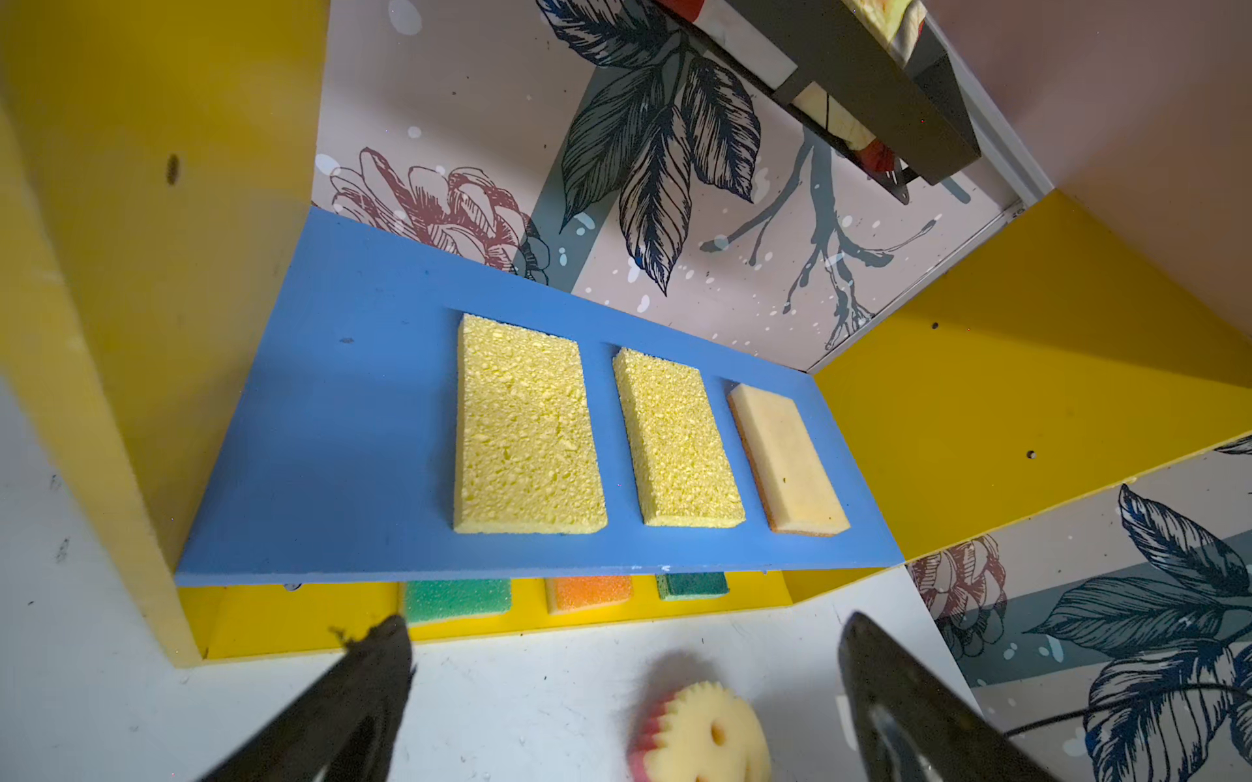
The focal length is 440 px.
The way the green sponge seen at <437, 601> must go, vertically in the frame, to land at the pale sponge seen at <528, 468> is up.
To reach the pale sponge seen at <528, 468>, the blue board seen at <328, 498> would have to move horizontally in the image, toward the right.
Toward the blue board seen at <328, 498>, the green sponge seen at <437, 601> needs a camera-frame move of 0.1 in left, 3.5 in up and 4.0 in back.
